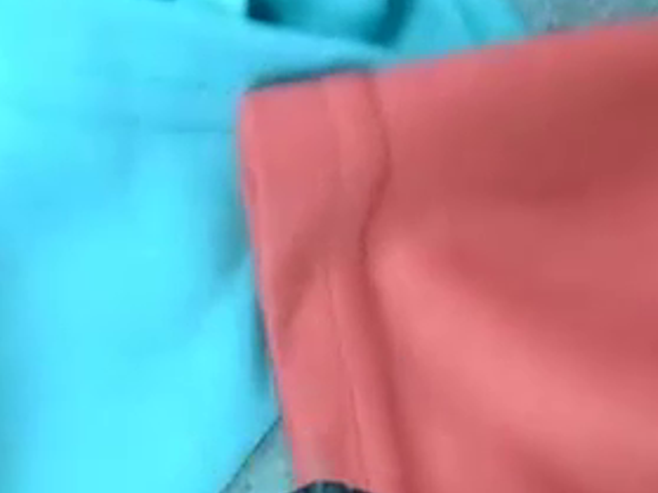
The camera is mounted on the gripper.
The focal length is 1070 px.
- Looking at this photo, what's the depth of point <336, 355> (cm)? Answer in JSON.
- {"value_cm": 16.1}
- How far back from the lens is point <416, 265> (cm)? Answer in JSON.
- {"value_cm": 15.7}
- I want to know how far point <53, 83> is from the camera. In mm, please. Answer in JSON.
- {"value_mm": 144}
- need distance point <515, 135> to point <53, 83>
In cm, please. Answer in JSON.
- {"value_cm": 6.2}
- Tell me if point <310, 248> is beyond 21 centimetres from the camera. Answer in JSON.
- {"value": false}
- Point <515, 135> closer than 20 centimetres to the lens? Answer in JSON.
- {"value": true}
